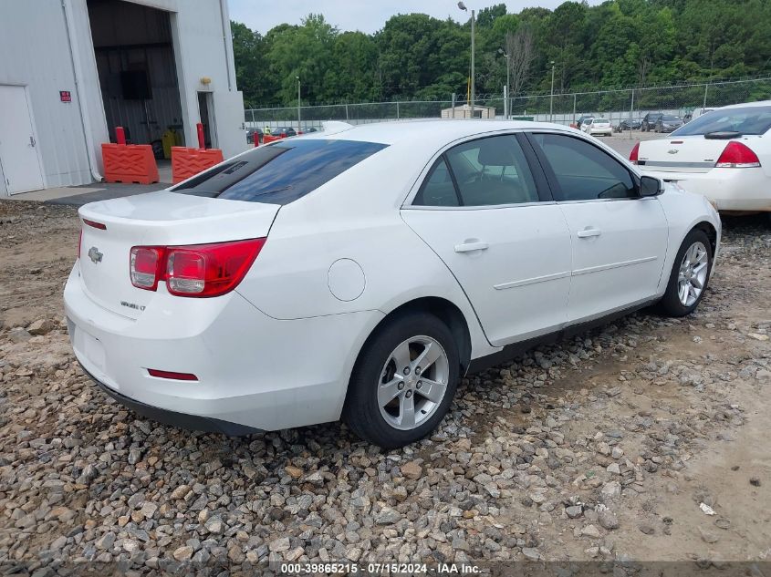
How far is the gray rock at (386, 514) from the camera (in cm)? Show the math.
Edges: (375, 517), (401, 517)
Real span ≈ 11.5 cm
Span in pixels = 401 − 375 = 26 px
Focal length ≈ 610 px
Distance from the camera = focal length × real span / span in pixels = 610 × 11.5 / 26 = 269.8 cm
